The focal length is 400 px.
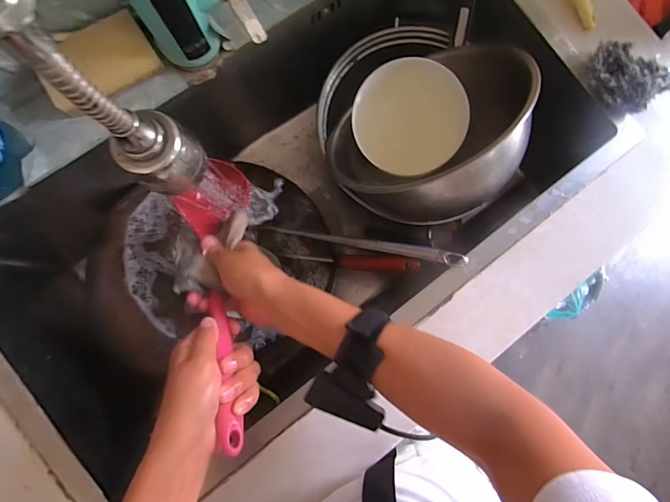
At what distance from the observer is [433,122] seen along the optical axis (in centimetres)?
54.2

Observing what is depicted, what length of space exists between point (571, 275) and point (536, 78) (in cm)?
22.5

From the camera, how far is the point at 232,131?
667 millimetres

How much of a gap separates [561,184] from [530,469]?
0.340 meters

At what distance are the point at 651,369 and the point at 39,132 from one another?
5.396 feet

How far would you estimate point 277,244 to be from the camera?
59.2cm

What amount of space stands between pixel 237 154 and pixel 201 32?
275 millimetres

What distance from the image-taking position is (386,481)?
0.371 meters

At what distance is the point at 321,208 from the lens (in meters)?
0.679

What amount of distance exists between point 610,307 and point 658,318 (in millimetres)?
150

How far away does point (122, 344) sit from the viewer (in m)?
0.562

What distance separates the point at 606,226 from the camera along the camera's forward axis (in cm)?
44.3

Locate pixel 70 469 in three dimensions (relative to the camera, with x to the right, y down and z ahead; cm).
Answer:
(-26.5, 22.1, 43.0)

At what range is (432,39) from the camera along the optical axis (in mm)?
555

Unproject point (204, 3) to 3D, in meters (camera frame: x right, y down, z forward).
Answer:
(-0.124, -0.240, 0.397)

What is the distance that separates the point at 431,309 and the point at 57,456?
0.413 m

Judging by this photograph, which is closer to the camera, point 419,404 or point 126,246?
point 419,404

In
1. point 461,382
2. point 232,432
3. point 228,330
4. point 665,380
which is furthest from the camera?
point 665,380

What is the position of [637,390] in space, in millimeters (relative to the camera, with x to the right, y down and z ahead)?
(1002, 462, 1223)

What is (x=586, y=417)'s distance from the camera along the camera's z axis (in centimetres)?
119.6

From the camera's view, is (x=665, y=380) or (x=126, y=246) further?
(x=665, y=380)

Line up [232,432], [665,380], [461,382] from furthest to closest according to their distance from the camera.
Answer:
[665,380], [232,432], [461,382]
